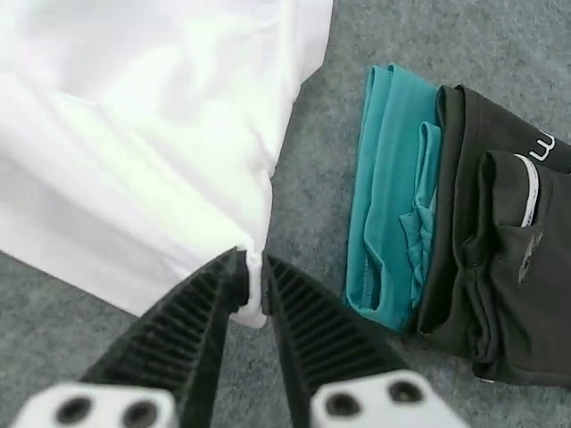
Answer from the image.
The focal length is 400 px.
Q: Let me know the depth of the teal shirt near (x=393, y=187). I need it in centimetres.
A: approx. 22.4 cm
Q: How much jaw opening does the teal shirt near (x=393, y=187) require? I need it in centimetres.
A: approx. 4.5 cm
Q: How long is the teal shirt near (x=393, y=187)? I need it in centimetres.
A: approx. 14.6 cm
